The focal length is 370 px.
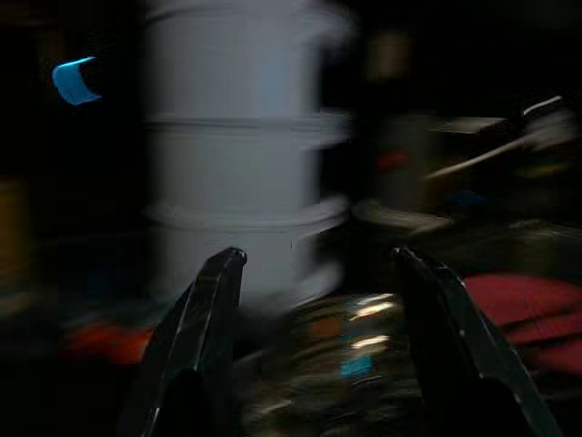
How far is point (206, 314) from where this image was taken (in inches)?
3.00

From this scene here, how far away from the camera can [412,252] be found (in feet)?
0.339

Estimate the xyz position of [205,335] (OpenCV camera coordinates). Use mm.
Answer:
(-18, 24, 72)

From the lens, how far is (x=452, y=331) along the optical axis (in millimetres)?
74

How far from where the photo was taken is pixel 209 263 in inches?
3.69

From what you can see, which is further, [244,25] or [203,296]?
[244,25]

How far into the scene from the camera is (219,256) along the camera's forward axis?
0.098 metres

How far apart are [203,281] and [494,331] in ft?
0.206

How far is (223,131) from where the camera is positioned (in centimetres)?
39.0

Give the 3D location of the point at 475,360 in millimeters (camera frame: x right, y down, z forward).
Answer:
(33, 28, 68)

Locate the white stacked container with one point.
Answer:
(240, 164)

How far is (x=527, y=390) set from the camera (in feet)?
0.209

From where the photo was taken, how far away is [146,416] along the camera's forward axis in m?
0.061

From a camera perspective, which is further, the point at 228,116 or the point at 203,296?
the point at 228,116

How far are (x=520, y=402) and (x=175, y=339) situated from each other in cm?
6.3

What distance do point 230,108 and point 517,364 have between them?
0.360 meters

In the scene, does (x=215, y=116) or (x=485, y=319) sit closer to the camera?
(x=485, y=319)

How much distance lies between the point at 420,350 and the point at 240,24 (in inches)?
13.98
